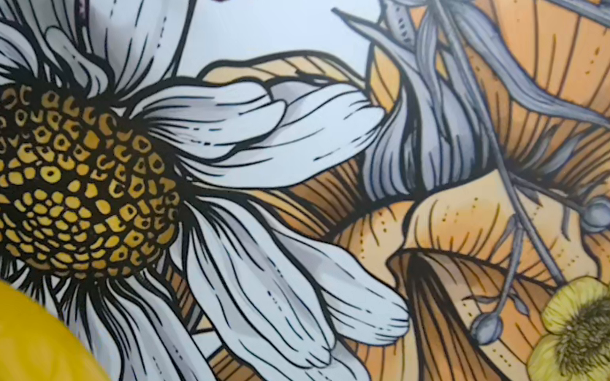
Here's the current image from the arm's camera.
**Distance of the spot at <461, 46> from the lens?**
9.0 inches

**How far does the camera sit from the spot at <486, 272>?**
10.1 inches

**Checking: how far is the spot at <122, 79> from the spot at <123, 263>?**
3.0 inches

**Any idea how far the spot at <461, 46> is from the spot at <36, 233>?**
7.6 inches

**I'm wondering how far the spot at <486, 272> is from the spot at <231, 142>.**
5.1 inches

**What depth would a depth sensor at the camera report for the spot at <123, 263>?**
8.1 inches

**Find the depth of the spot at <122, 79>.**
7.5 inches

